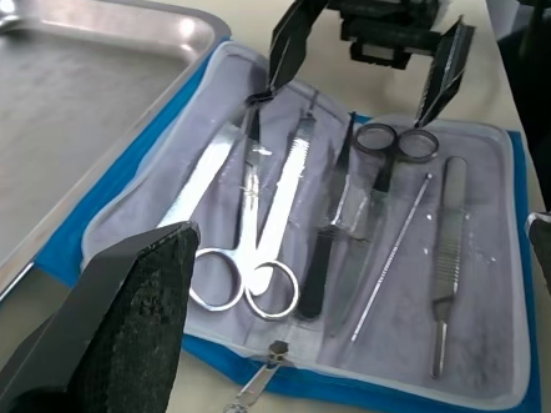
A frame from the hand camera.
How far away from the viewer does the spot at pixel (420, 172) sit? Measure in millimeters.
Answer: 240 mm.
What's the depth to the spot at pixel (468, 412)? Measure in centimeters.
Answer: 16 cm.
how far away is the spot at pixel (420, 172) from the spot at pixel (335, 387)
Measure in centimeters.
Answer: 12 cm.
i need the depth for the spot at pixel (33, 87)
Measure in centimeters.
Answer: 32 cm.
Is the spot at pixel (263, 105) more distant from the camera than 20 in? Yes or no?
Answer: No.
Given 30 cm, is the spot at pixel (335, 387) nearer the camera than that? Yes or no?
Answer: Yes.
